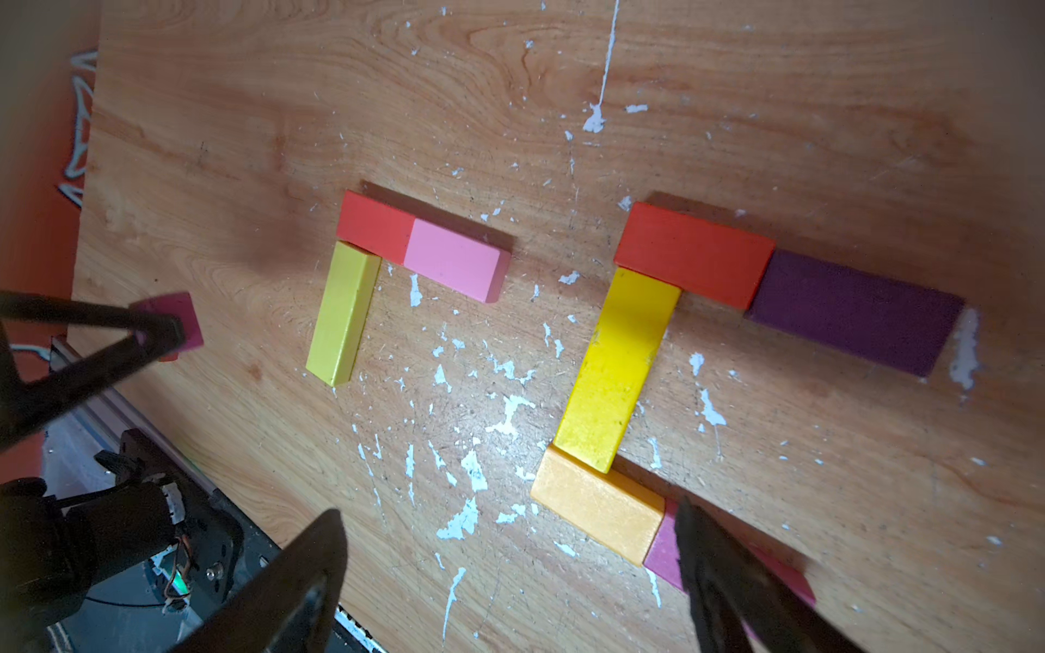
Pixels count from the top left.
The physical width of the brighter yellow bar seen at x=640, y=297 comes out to 0.029 m.
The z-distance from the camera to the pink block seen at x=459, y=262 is 0.207 m.
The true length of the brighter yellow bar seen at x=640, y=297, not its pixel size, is 0.089 m.
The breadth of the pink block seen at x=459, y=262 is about 0.028 m.
